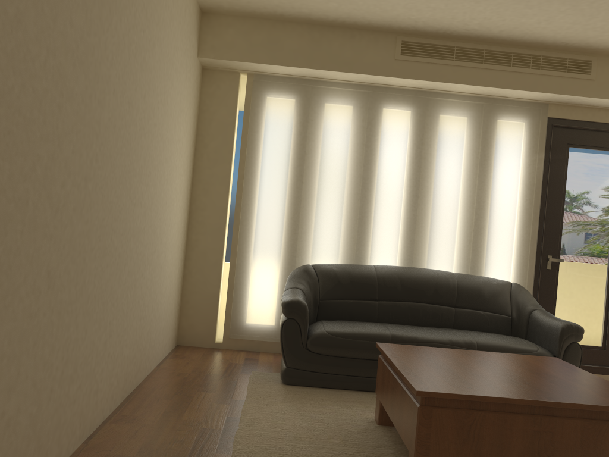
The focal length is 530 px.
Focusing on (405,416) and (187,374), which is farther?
(187,374)

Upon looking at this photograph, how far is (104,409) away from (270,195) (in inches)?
99.9

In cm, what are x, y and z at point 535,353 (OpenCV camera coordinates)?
(174, 94, 398)

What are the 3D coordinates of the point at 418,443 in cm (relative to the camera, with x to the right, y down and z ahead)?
(51, 96, 237)

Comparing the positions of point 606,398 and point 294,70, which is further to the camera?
point 294,70

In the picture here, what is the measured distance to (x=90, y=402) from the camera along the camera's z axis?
106 inches

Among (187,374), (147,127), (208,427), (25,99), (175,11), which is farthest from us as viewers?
(187,374)

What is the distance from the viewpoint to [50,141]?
1972 mm

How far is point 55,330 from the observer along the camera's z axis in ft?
7.13

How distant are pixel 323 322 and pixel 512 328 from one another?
66.7 inches

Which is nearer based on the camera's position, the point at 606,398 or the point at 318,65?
the point at 606,398

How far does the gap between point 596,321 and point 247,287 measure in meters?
3.39

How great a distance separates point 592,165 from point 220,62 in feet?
12.1

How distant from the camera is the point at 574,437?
94.3 inches

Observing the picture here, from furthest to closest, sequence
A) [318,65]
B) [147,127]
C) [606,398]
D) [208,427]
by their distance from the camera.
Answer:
[318,65] → [147,127] → [208,427] → [606,398]

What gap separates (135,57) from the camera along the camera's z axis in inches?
114

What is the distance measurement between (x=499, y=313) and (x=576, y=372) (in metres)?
1.54

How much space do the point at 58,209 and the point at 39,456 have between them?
39.3 inches

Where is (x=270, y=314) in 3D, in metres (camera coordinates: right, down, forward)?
(-0.31, 0.80, 4.93)

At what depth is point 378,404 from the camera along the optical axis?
327cm

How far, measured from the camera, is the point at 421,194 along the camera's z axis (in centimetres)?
499

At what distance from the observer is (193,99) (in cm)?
464

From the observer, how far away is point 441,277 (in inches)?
183
